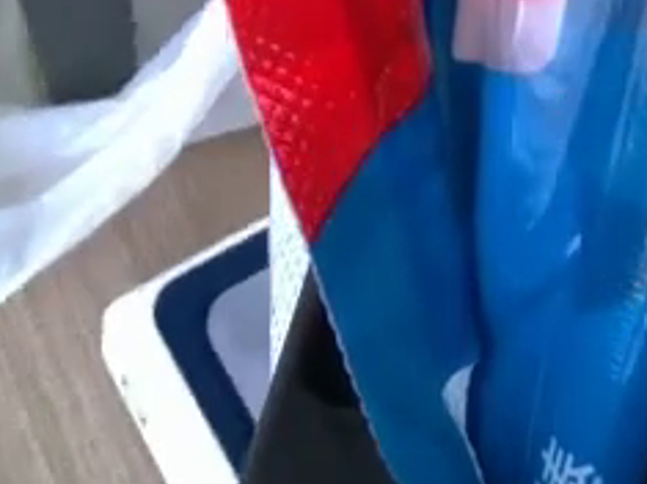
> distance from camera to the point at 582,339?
61 millimetres, roughly.
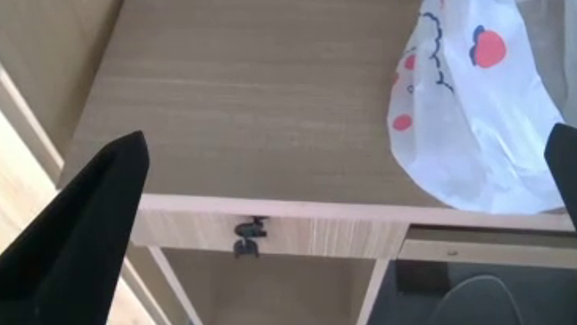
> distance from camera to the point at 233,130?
497 millimetres, roughly.
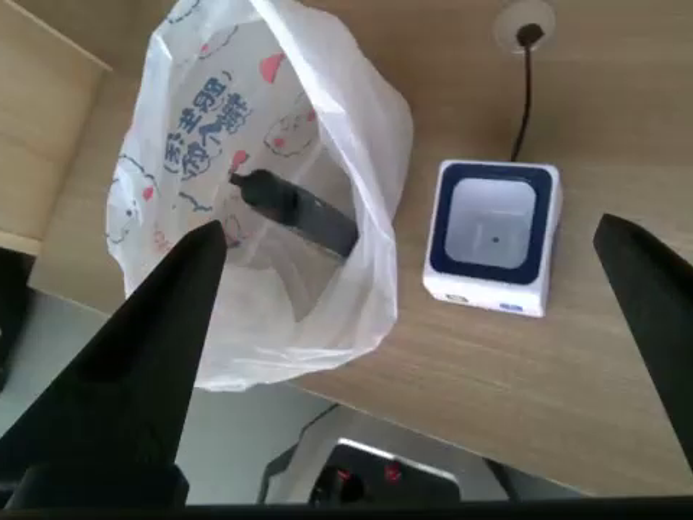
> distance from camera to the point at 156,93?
373 millimetres, roughly.
